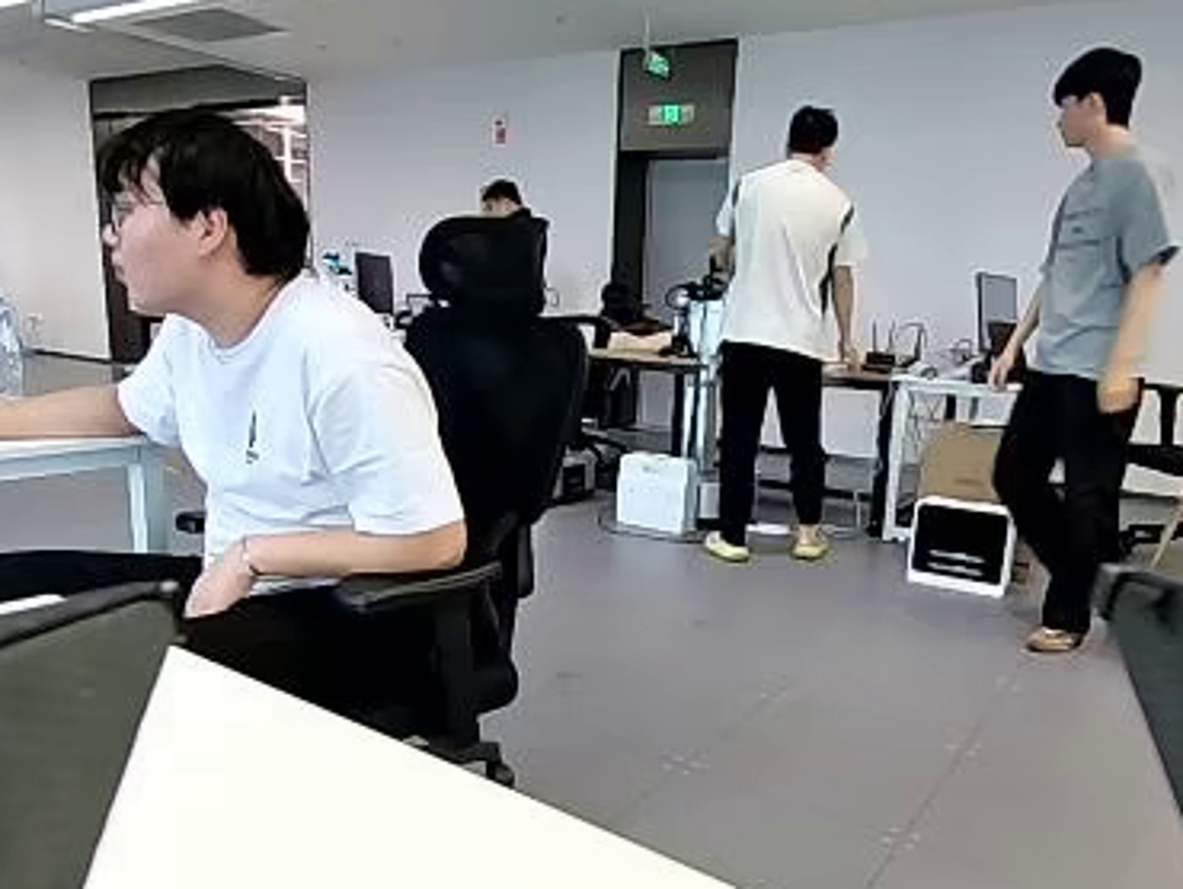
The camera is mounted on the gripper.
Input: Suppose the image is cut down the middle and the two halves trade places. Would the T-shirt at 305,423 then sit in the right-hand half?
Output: Yes
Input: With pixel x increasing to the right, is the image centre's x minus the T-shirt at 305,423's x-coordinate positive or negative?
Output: Positive
